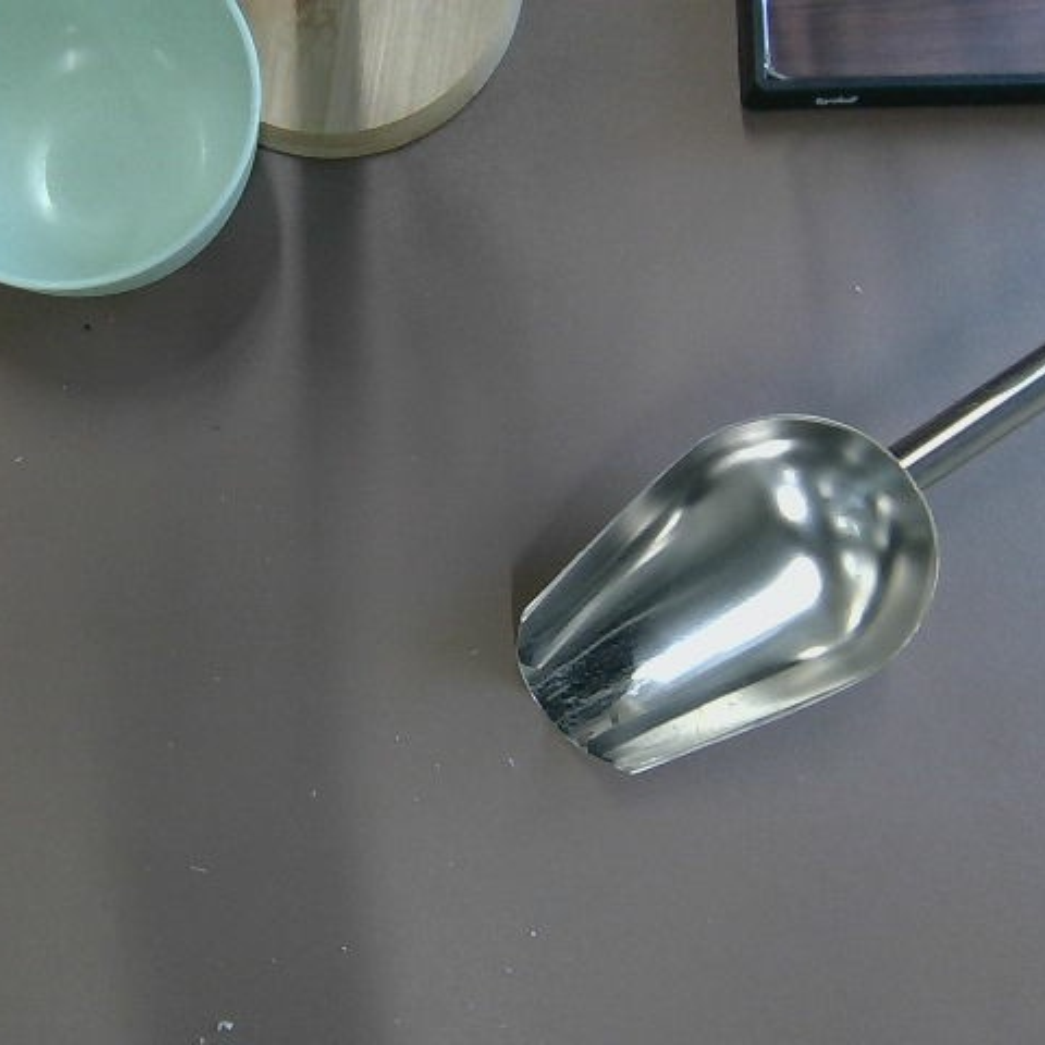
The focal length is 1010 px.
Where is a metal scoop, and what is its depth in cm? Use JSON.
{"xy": [765, 578], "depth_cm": 35.0}
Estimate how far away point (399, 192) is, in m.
0.394
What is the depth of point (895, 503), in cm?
33.8
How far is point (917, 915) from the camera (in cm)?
36.8
